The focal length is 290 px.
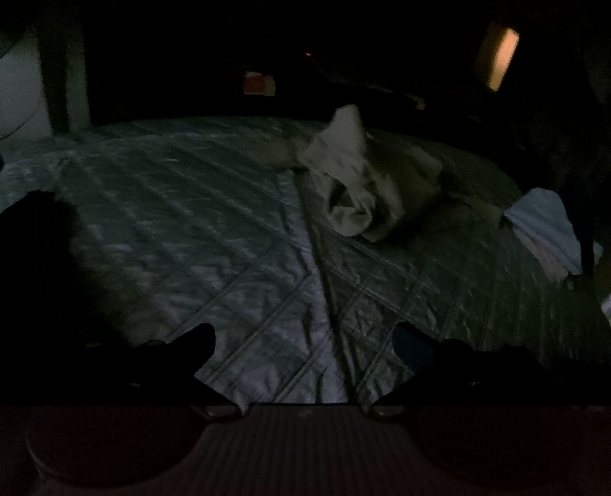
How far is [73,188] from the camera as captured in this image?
282mm

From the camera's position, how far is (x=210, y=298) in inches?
9.25

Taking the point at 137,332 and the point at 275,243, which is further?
the point at 275,243

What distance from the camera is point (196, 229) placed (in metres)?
0.275

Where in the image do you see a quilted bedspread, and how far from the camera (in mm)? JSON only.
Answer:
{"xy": [214, 237], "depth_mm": 273}

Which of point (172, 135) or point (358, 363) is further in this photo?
point (172, 135)

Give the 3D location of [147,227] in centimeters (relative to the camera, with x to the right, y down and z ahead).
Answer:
(-16.7, -2.5, 26.6)

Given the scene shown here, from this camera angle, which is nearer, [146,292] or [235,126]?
[146,292]

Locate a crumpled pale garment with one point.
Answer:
[355, 179]

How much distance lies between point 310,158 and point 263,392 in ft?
0.981

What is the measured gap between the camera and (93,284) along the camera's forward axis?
0.216 meters

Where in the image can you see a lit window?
[498,55]

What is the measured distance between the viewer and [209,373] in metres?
0.197

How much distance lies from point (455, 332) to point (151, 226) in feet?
1.138

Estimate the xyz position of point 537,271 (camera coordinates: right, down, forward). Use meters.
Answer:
(0.402, 0.036, 0.350)

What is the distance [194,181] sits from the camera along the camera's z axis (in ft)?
1.043

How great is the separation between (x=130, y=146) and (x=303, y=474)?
0.452 m

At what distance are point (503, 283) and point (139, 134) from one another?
598 mm

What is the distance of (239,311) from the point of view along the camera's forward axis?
23.3 centimetres

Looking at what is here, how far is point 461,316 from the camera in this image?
26.9cm
